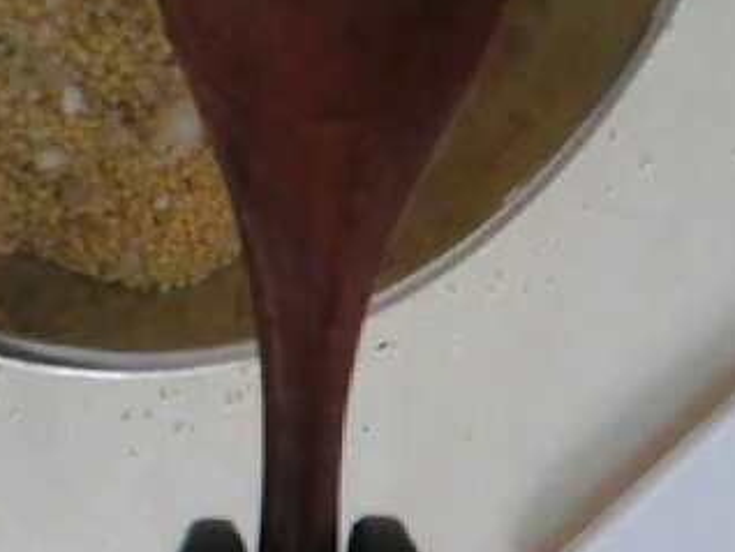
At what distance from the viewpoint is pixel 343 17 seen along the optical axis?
0.343 feet

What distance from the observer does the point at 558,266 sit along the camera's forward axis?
0.936 ft

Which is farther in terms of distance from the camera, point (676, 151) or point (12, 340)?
point (676, 151)

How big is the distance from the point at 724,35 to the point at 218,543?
208 millimetres

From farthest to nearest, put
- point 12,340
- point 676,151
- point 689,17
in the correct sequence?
1. point 676,151
2. point 689,17
3. point 12,340

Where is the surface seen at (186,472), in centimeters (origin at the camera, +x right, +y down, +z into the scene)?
(-4.0, 4.4, 25.1)

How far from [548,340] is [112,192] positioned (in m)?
0.17

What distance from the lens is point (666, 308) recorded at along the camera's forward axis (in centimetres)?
31.9

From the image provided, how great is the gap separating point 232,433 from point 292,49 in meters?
0.16

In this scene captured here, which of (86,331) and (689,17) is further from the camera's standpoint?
(689,17)

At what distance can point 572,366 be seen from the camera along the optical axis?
1.013 feet

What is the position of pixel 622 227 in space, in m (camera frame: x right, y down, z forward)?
(0.064, -0.012, 0.291)

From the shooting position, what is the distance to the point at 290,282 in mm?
105

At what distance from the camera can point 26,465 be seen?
8.90 inches

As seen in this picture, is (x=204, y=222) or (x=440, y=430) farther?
(x=440, y=430)

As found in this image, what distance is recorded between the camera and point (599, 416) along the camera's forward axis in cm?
32.7

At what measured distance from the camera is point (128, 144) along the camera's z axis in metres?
0.15

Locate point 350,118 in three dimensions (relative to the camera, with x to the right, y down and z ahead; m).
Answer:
(-0.002, -0.014, 0.105)

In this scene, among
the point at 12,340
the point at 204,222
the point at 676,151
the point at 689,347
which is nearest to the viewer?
the point at 12,340

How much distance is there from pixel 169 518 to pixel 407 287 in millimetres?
117

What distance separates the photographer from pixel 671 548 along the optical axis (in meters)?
0.39

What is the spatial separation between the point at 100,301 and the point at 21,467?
0.296 ft

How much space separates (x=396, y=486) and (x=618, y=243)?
84 millimetres
